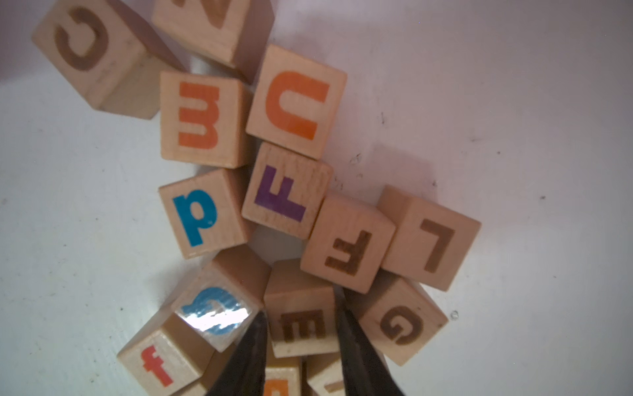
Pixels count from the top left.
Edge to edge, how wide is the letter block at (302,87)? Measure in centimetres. about 3.0 cm
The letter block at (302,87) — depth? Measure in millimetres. about 80 mm
